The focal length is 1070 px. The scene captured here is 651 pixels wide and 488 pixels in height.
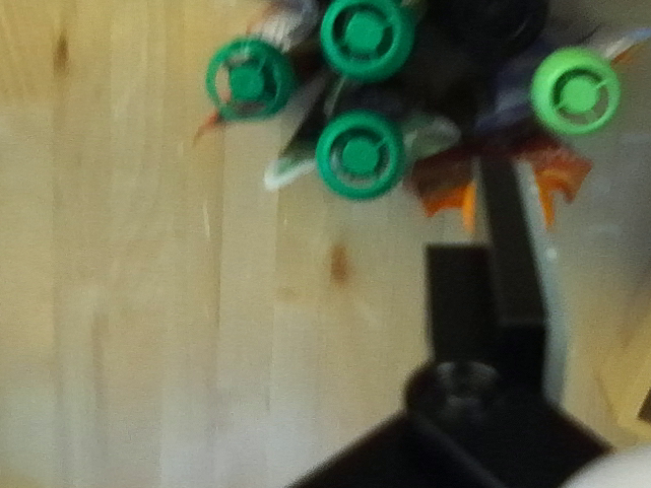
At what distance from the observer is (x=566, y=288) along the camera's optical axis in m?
0.534

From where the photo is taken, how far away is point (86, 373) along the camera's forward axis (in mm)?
568

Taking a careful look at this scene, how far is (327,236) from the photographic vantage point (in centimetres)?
53.4

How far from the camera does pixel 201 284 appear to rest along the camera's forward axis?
54.7cm

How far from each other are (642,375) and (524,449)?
1.329 ft

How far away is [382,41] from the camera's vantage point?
1.241 feet

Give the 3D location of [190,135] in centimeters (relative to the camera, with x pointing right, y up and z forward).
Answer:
(-6.5, 5.3, 52.1)

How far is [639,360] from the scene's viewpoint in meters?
0.494

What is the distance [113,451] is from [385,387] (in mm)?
150

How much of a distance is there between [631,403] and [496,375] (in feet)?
1.308

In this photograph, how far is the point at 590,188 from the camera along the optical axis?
0.516 meters

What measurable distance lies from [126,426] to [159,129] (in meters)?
0.163

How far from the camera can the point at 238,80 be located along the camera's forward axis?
1.402ft

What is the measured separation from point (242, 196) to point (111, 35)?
99mm

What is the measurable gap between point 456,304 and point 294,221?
39.3 centimetres

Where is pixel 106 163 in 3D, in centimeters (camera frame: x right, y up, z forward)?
(-10.6, 4.0, 52.9)

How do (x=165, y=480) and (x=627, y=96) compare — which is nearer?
(x=627, y=96)

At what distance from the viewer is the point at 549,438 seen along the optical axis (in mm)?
107

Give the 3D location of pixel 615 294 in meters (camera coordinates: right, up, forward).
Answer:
(0.148, -0.026, 0.534)
